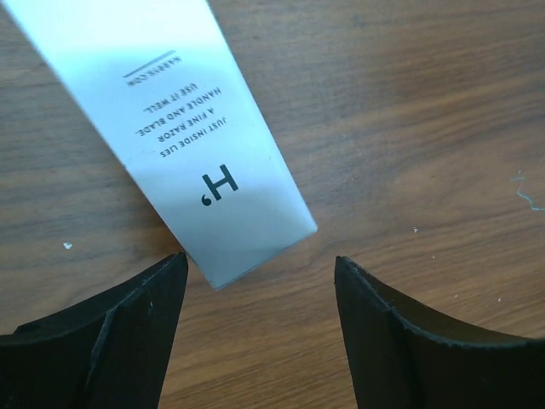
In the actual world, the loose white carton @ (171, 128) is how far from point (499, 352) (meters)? about 0.114 m
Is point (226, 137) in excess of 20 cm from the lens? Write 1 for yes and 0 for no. 0
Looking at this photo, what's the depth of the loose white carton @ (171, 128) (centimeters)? about 12.1 cm
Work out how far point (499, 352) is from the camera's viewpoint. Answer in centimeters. about 4.3 cm
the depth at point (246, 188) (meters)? about 0.136 m
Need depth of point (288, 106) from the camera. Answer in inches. about 6.6 in
